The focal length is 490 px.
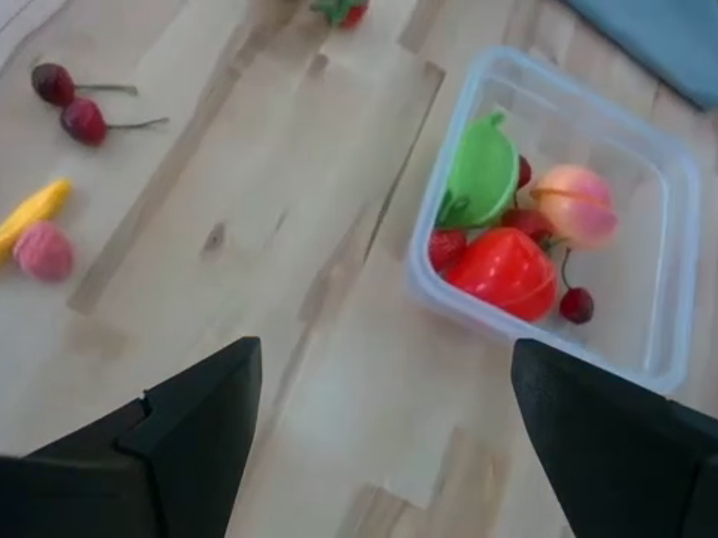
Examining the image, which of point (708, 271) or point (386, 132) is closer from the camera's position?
point (386, 132)

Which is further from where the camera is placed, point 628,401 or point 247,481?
point 247,481

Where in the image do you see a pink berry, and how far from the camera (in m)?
[47,250], 0.226 m

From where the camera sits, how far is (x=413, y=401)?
11.11 inches

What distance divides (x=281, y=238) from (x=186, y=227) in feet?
0.178

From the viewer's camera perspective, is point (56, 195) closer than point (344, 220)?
Yes

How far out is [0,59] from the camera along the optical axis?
263mm

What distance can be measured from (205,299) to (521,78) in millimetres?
229

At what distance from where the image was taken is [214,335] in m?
0.258

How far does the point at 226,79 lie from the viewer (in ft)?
0.996

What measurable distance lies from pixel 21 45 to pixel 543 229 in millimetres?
327

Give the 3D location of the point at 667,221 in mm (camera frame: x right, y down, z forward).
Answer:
(199, -30, 316)

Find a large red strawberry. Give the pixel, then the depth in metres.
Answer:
(507, 272), 0.265 metres

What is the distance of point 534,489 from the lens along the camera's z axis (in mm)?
290

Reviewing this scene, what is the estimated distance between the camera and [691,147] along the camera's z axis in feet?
1.409

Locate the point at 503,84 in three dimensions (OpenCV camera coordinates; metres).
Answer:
(0.090, -0.115, 0.304)

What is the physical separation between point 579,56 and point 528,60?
16.1cm

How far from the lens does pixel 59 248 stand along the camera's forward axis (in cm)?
23.1

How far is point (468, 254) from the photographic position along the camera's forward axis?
0.922 ft

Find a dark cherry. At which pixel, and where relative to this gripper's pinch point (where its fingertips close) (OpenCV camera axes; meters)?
(575, 305), offset (0.133, 0.004, 0.208)
